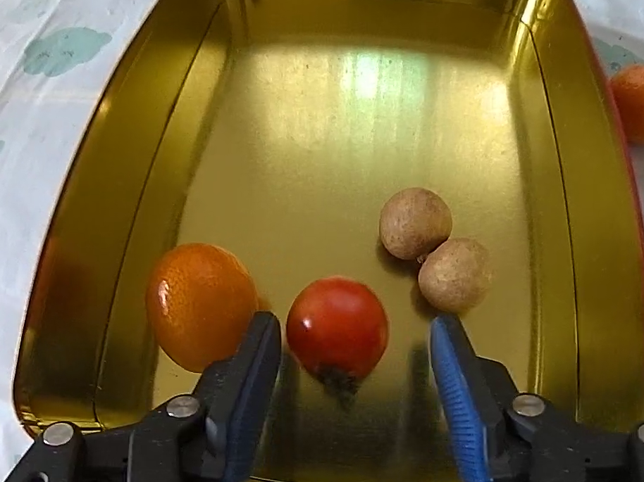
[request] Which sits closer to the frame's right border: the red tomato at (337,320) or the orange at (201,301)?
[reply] the red tomato
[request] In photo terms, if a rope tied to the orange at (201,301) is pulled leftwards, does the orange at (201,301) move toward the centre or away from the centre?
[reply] away from the centre
